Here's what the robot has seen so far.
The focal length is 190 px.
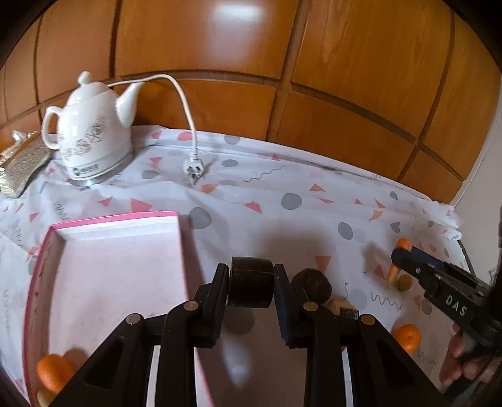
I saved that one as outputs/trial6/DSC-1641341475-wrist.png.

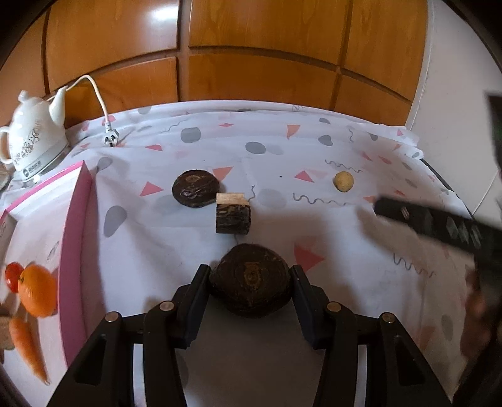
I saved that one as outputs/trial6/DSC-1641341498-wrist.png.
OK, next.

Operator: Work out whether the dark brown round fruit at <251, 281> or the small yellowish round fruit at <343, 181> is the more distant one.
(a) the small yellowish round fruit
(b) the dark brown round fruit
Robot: a
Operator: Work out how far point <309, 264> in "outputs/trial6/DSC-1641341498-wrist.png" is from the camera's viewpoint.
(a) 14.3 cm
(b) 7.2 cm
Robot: a
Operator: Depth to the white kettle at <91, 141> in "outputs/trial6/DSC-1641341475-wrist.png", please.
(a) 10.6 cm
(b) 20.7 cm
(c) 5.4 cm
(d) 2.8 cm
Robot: b
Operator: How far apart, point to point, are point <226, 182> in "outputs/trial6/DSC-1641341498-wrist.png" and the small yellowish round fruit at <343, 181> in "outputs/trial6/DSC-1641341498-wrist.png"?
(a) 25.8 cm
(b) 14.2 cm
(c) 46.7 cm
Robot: b
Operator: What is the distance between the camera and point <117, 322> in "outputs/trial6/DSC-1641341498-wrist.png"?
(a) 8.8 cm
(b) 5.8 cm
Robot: b
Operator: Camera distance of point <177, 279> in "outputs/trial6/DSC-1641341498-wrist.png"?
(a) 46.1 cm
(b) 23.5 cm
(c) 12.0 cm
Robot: c
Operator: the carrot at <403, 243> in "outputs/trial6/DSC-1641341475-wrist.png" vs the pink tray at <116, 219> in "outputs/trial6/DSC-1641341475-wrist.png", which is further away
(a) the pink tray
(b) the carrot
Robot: a
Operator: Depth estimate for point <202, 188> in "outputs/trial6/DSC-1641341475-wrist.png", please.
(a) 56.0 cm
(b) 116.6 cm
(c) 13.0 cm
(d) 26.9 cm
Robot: d
